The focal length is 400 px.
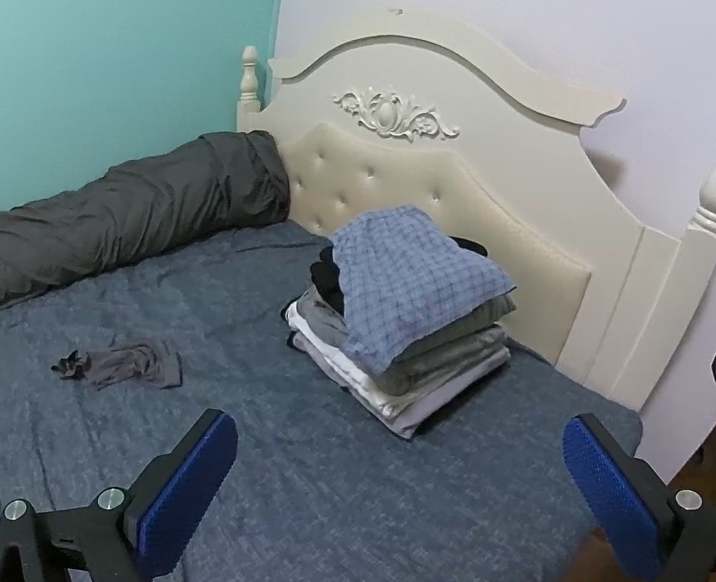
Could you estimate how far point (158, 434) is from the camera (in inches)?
22.22

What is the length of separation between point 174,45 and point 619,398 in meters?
1.571

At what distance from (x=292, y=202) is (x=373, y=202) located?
1.164 feet

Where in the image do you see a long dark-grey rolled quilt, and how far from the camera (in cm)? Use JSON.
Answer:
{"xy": [74, 235], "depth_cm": 86.9}

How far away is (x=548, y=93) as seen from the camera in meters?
0.550

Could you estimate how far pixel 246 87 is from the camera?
126.1 cm

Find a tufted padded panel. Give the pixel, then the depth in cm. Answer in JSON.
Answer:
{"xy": [459, 202], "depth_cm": 76.6}

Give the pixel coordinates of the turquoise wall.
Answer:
(74, 15)

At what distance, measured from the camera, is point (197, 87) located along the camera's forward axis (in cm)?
117.9

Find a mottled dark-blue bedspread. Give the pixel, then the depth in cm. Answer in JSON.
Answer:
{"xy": [333, 534], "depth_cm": 44.2}

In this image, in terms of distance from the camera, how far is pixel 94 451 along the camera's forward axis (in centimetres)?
50.3

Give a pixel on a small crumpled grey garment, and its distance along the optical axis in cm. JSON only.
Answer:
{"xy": [132, 365], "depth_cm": 66.1}

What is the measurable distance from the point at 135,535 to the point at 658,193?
784 millimetres

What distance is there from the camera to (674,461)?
61.5 cm

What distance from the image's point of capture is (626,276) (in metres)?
0.563

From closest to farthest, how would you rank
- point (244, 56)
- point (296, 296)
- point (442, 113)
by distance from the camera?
point (442, 113), point (296, 296), point (244, 56)

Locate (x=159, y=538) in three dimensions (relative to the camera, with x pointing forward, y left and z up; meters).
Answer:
(0.067, 0.045, -0.053)

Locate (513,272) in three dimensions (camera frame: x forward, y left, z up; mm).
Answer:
(718, -295, 35)

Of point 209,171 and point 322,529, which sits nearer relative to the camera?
point 322,529

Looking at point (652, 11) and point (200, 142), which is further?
point (200, 142)

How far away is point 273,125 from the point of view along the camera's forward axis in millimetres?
1203

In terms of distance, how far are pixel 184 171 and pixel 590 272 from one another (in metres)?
1.074
